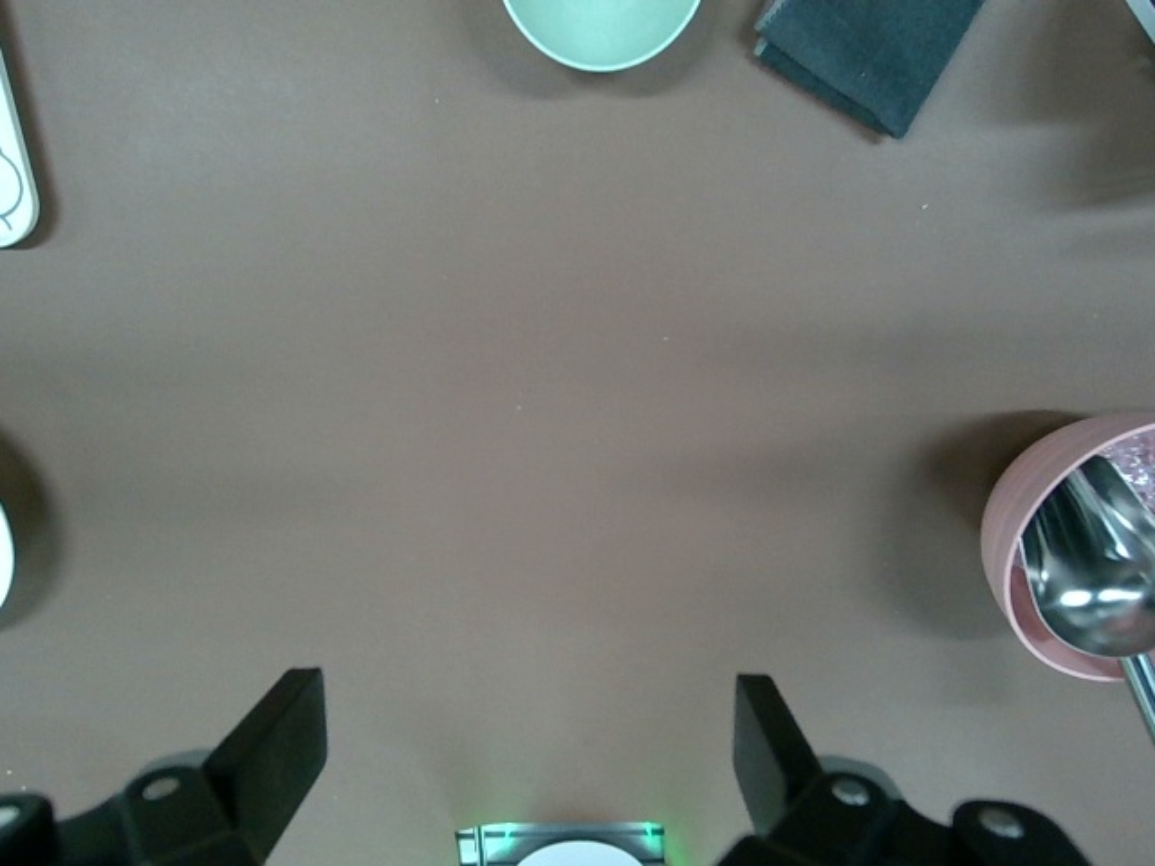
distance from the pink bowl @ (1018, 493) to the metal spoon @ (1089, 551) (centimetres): 8.7
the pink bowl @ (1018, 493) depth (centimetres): 47.1
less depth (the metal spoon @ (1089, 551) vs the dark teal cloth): dark teal cloth
